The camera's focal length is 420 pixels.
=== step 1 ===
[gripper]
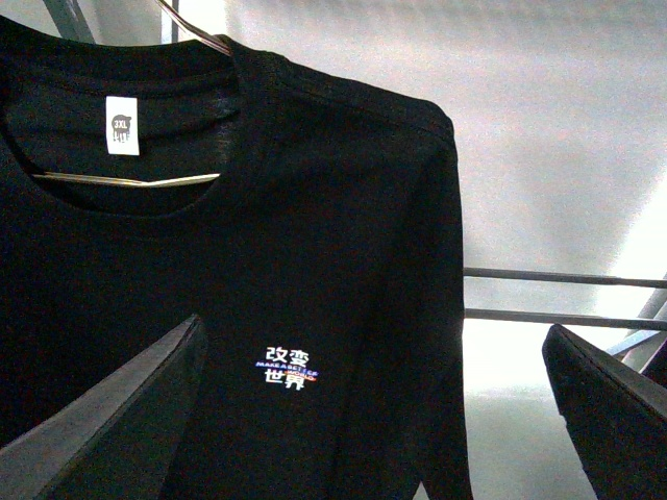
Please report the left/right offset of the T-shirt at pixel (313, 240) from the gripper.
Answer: Centering the tool tip on the T-shirt at pixel (313, 240) calls for a sideways translation of 22 mm left.
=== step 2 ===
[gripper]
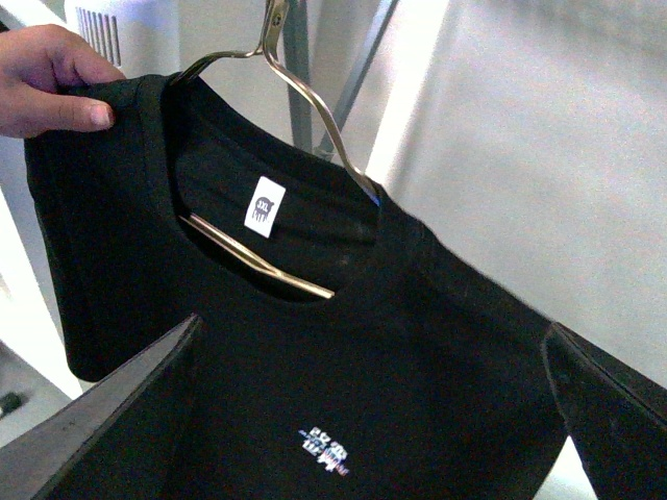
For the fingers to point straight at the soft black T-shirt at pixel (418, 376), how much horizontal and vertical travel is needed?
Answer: Relative to where the gripper currently aims, the soft black T-shirt at pixel (418, 376) lies 38 mm right and 109 mm down.
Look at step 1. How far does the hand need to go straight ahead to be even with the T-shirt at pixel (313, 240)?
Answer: Only counting the approach direction, the T-shirt at pixel (313, 240) is forward of the fingertip plane by 154 mm.
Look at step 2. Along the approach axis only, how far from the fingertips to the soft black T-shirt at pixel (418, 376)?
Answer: The approach-axis offset between the TCP and the soft black T-shirt at pixel (418, 376) is 90 mm.
